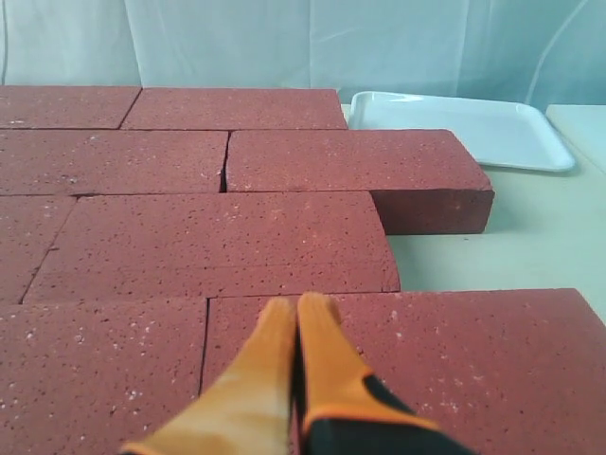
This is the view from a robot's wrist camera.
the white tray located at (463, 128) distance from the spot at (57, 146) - 48cm.
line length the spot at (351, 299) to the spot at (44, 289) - 19cm.
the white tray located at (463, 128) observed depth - 62cm.
